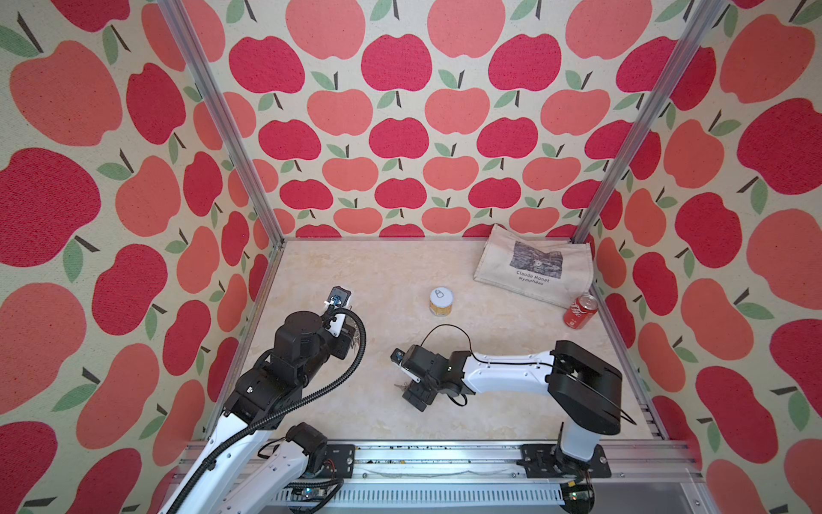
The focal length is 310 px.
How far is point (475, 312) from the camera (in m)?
1.03
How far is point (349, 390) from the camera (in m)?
0.87
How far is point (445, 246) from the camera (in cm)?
122.7
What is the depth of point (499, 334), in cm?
97.7
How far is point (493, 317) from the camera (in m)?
1.01
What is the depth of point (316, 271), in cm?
114.7
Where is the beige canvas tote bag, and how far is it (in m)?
(503, 261), 1.060 m
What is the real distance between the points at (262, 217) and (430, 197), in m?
0.63
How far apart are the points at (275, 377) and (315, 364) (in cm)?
6.9
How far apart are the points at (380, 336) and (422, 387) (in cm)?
25.5
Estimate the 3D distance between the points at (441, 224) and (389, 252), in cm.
23.3
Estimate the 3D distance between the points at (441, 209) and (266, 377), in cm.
87.2
